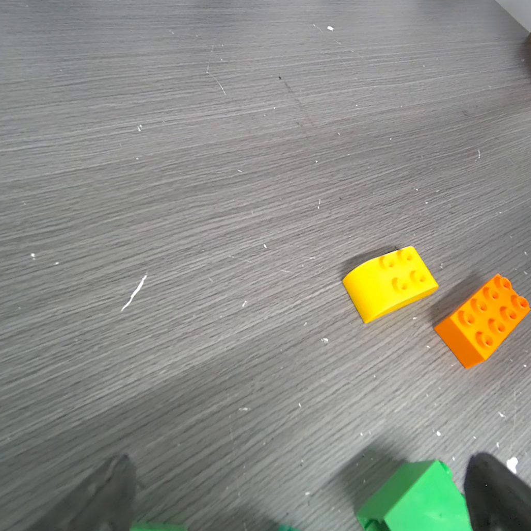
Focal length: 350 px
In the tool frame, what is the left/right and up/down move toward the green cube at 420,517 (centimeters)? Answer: Shift 5.5 centimeters right and 6.6 centimeters down.
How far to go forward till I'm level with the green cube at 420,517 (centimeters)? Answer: 2.8 centimeters from the fingertips.
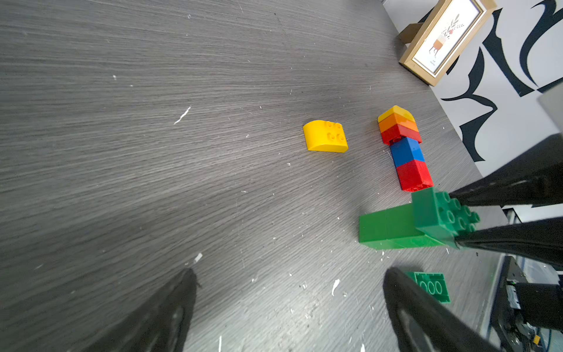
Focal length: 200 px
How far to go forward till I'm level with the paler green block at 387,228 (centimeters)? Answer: 9.2 centimeters from the fingertips.
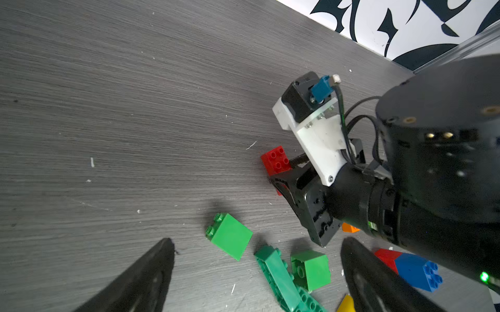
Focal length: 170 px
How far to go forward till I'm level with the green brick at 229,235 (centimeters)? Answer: 6.9 centimeters from the fingertips.
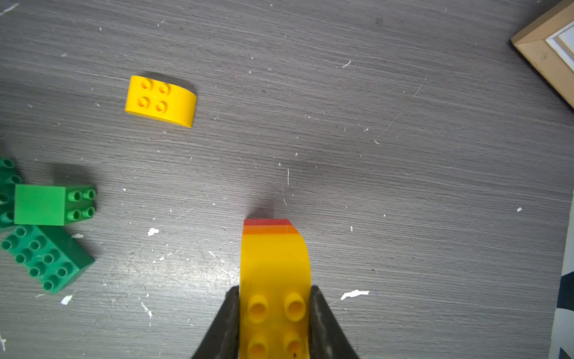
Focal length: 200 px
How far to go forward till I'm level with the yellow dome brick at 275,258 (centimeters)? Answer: 0.7 centimeters from the fingertips.
